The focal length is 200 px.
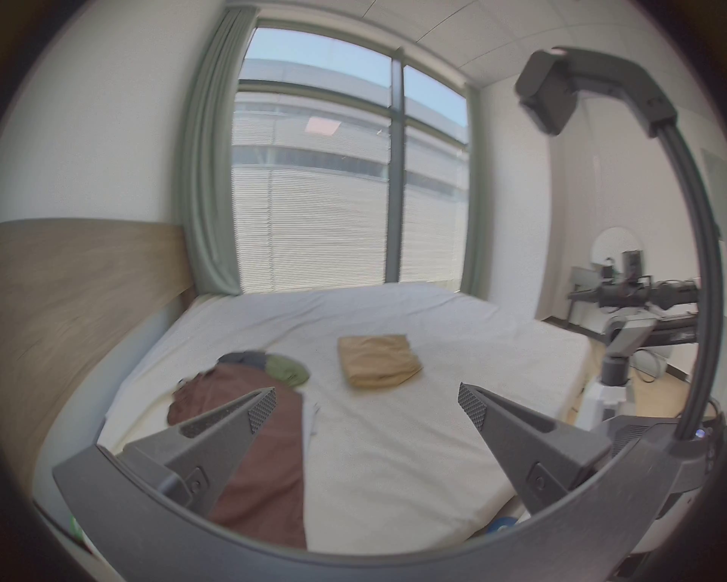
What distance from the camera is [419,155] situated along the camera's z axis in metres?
1.67

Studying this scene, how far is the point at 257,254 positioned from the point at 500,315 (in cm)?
166.9

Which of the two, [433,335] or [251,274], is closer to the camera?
[433,335]

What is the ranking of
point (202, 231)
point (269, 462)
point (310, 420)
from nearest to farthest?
point (269, 462) → point (310, 420) → point (202, 231)

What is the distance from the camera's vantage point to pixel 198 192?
88.5 cm

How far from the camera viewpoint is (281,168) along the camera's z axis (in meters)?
1.24

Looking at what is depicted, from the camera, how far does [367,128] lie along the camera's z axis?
1.45m

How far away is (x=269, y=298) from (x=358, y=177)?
121.0 cm

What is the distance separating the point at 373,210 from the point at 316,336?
4.346 feet

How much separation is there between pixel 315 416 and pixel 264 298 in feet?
3.14

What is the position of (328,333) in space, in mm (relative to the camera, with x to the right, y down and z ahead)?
(-143, 169, 786)

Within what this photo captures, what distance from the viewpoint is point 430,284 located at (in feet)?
5.80

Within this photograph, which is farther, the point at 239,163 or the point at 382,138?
the point at 382,138

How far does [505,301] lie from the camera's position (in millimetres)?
1845

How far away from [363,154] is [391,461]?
193.9cm

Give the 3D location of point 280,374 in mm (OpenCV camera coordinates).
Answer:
(-224, 222, 482)

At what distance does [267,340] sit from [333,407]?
395 mm

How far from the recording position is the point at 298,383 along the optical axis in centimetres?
48.6

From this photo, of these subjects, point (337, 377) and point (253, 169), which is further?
point (253, 169)

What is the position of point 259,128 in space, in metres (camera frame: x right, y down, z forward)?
(-0.768, -1.210, 1.081)

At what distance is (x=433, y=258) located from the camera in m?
2.00

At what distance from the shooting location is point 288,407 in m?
0.38

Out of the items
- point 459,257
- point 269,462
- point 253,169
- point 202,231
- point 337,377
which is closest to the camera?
point 269,462
